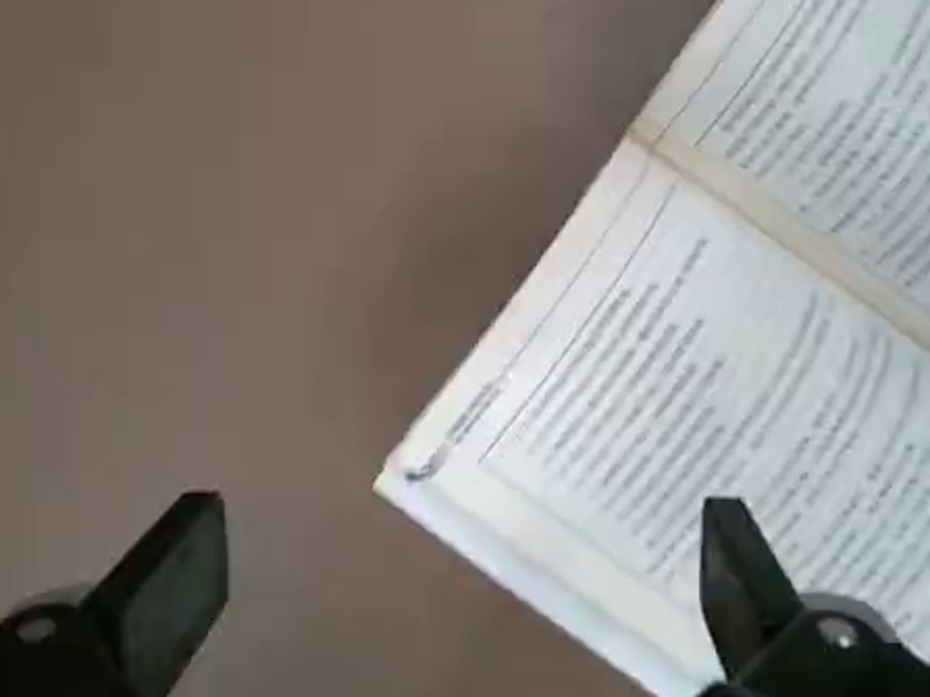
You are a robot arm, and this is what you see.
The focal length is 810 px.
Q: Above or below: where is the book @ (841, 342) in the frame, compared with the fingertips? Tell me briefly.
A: In the frame, the book @ (841, 342) is above the fingertips.
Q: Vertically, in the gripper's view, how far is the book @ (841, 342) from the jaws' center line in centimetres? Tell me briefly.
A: 0.1 centimetres up.
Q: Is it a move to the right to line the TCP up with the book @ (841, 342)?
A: yes
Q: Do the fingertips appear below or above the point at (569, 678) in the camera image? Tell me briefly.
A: The fingertips appear above the point at (569, 678) in the camera image.
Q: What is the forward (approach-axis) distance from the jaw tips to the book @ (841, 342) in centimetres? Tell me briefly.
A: About 12.9 centimetres.
